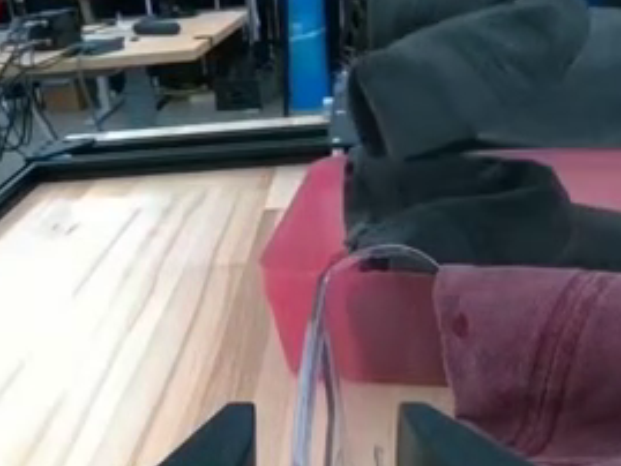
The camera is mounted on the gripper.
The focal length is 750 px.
Operator: Is point column 266, row 68 set back farther from the camera than point column 165, row 250? (yes/no)
Robot: yes
Operator: Range to point column 255, row 314, in centimeters?
Robot: roughly 47.8 cm
Operator: Which is at less depth: point column 77, row 282 or point column 326, row 141?
Robot: point column 77, row 282
Operator: Estimate the distance that separates point column 77, row 282 and point column 326, row 141. Give it in centimeters.
Robot: roughly 32.3 cm
Operator: is point column 587, row 314 closer than 40 cm to the camera
(yes/no)
Robot: yes
